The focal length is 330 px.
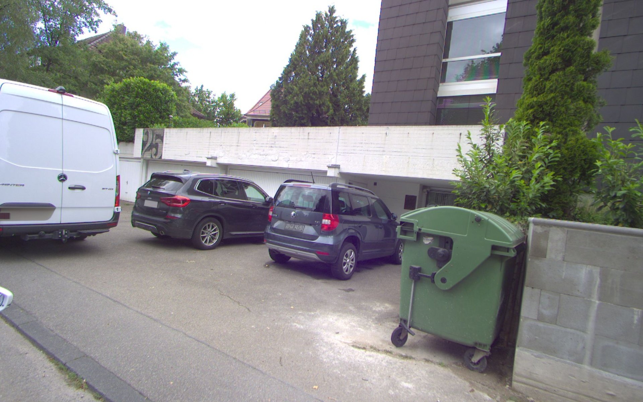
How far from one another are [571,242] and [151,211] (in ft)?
22.4

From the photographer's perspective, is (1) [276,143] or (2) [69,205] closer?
(2) [69,205]

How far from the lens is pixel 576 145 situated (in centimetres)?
413

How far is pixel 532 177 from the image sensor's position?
4.16 meters

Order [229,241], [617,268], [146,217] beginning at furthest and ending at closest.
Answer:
[229,241]
[146,217]
[617,268]

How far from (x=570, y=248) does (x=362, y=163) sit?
7.12 metres

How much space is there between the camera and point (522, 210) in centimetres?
410

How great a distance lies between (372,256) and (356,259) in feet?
2.31

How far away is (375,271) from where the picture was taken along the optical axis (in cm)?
702

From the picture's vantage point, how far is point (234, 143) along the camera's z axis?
1220 centimetres

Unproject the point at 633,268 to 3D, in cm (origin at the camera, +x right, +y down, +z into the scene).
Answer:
(230, 41, 245)

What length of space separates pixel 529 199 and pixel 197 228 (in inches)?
236

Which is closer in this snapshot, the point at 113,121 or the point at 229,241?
the point at 113,121

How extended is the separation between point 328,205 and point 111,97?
52.8ft

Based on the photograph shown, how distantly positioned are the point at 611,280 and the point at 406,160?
6608mm

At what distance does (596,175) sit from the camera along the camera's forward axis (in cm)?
405

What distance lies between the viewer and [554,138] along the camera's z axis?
424cm

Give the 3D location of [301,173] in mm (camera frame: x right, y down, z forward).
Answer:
(-731, -1195, 11329)

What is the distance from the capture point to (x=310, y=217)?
226 inches

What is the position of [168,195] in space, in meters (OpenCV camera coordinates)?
(-3.16, -0.29, 6.74)

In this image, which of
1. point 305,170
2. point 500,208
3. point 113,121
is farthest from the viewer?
point 305,170

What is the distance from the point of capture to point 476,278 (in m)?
2.96
